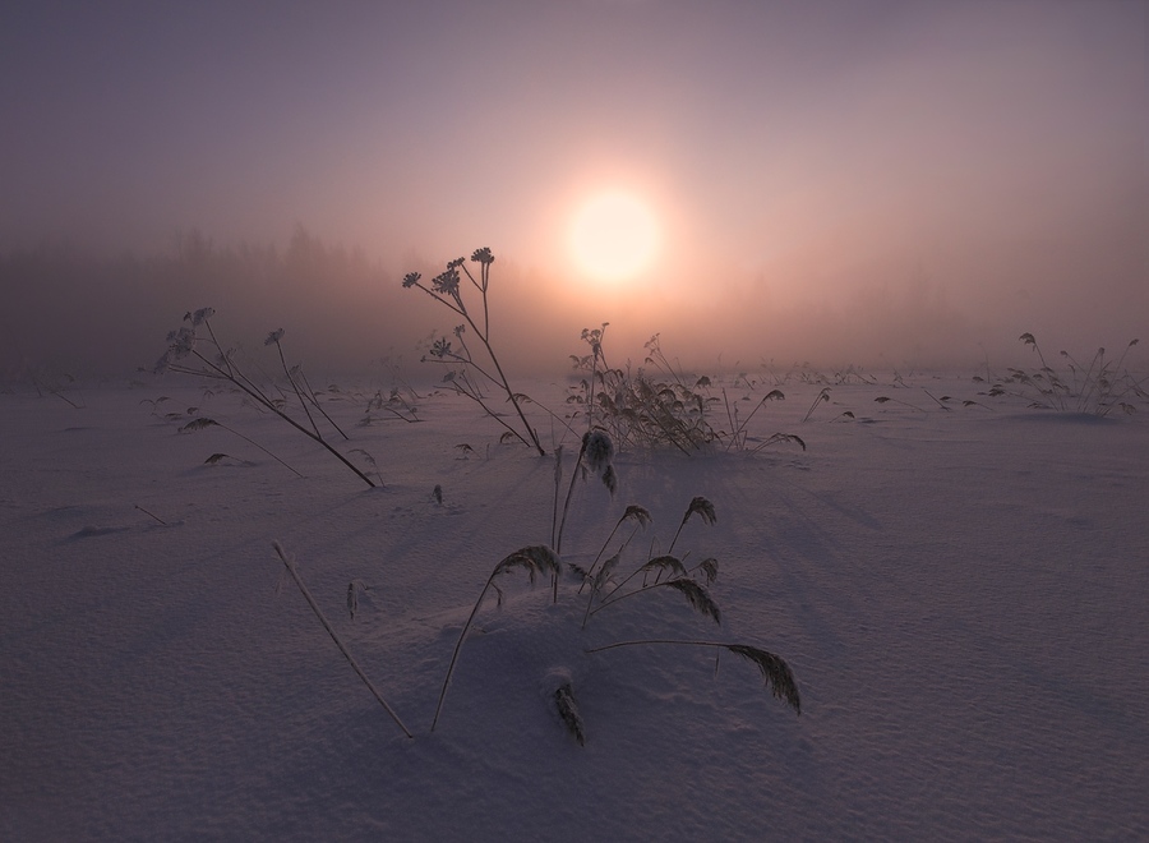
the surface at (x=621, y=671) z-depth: 120 cm
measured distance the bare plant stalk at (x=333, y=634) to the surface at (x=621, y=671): 51 cm
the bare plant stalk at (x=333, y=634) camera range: 101 cm
